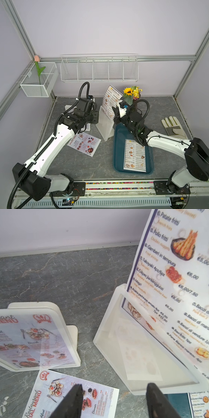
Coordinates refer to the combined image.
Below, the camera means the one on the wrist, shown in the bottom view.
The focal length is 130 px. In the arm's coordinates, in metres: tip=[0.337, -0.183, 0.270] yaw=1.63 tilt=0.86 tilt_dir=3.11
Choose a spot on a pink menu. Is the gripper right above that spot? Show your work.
Pink menu: pixel (8, 337)
Spot straight below the gripper: (102, 379)
Error right in the image ≈ -0.153 m
Error up in the image ≈ 0.063 m
Image right, in the arm's axes = (cos(yaw), sin(yaw)) = (cos(1.63), sin(1.63)) = (-0.059, 0.998)
Image up, in the arm's axes = (-sin(yaw), cos(yaw)) = (-0.998, -0.059)
Move = error right * image right + error up * image up = -0.153 * (-0.059, 0.998) + 0.063 * (-0.998, -0.059) = (-0.054, -0.156) m
New position = tip + move = (0.337, -0.183) + (-0.054, -0.156) = (0.283, -0.339) m
Length of the move = sqrt((-0.054)^2 + (-0.156)^2) = 0.165 m
Lined up (within 0.02 m)? 0.165 >= 0.02, so no
